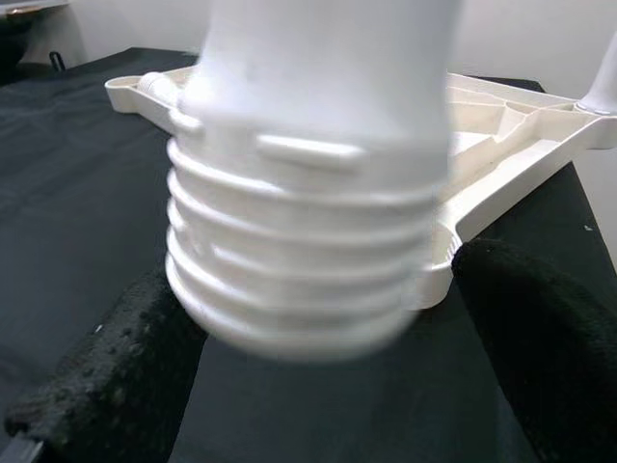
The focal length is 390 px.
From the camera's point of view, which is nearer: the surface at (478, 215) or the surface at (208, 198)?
the surface at (208, 198)
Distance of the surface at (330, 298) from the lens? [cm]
6.2 centimeters
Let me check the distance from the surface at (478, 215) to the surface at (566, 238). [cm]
7.2 centimeters
